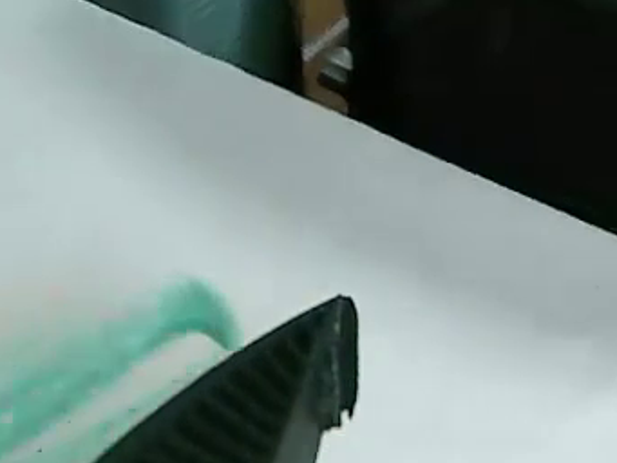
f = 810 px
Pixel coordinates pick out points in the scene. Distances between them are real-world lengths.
If I drew a straight line from point x=379, y=362 to point x=592, y=75, how long would it be? ~23.3cm
Need depth of point x=440, y=129 from the camera. ~64.7cm
Between point x=259, y=207 and point x=379, y=362, which is nearer the lens? Point x=379, y=362
Distance of point x=2, y=228 from camera < 30cm? No
depth of point x=540, y=98 ~54.9cm
What's the camera's distance to point x=592, y=75? ~50.3cm
Is point x=579, y=127 less than 40cm out from the lens? No
